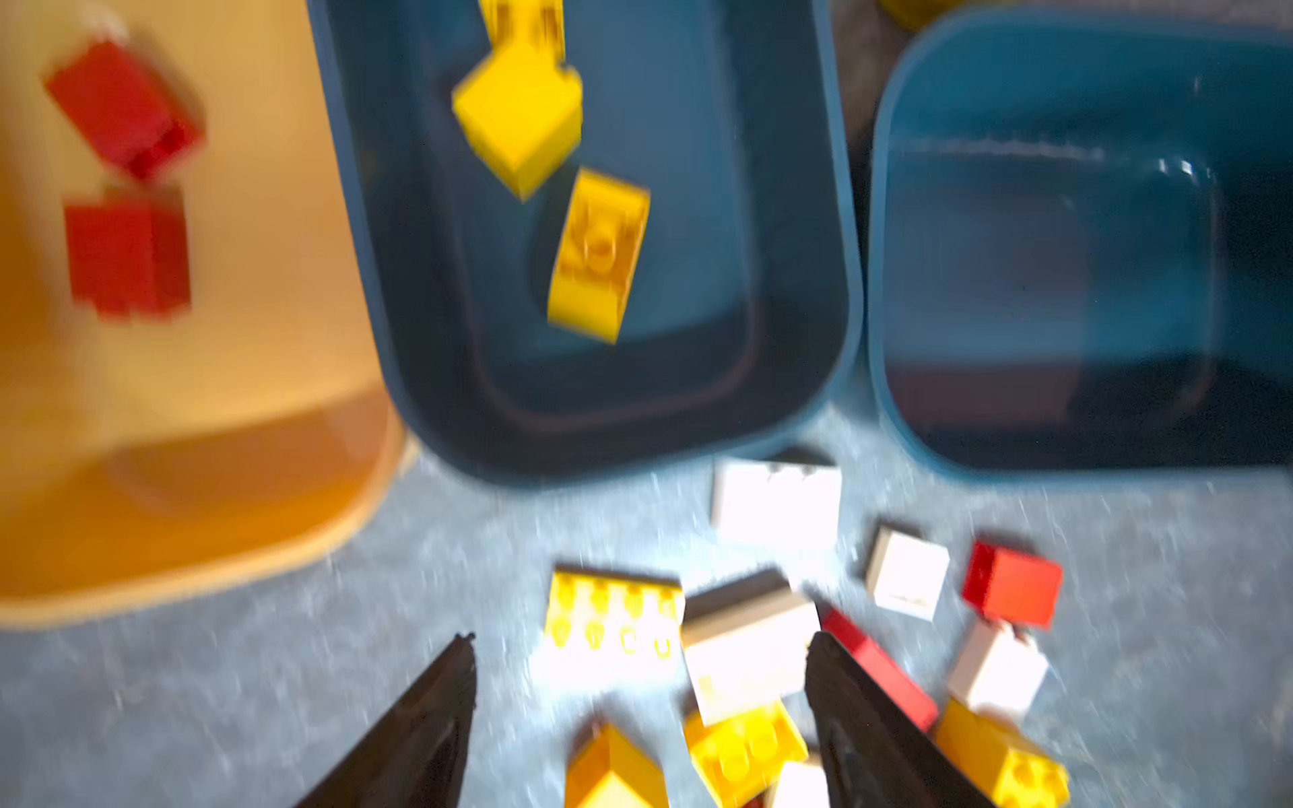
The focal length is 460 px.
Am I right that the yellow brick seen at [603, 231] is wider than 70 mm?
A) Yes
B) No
B
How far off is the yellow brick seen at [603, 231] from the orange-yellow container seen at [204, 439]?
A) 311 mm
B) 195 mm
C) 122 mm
B
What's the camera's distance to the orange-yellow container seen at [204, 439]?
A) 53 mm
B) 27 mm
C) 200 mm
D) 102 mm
C
